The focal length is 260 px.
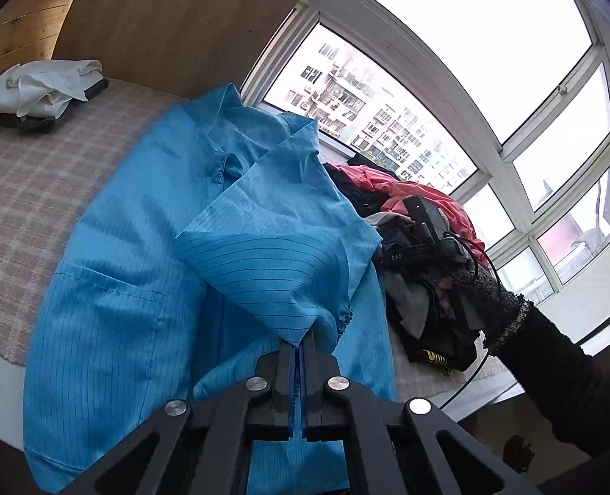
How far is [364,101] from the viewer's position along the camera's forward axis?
0.687 meters

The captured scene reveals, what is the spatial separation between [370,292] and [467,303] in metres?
0.158

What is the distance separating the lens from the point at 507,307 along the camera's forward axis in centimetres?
29.8

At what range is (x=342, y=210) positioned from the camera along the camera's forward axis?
0.451 m

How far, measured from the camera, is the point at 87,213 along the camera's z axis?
0.623 ft

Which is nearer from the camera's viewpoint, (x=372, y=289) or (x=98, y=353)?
(x=98, y=353)

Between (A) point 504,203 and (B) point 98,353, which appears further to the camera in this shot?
(A) point 504,203

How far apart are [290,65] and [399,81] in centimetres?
31.2

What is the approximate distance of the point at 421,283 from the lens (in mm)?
401

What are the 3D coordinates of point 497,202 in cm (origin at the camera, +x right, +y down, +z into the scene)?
(100.1, -25.3, 107.5)

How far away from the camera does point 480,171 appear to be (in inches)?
35.32

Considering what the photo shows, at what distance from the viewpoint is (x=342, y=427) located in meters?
0.065

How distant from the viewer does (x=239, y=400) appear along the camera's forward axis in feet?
0.230

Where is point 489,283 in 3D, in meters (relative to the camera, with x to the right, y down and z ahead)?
(0.283, 0.050, 0.323)

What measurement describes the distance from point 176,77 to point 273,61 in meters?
0.239

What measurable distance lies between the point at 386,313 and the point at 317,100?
1.987ft

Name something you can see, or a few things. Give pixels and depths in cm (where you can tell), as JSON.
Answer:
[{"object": "checked bedcover", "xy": [14, 196]}, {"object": "window", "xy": [387, 111]}, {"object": "blue shirt", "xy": [141, 281], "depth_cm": 20.2}]

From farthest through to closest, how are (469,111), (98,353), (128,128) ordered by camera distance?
(469,111) → (128,128) → (98,353)
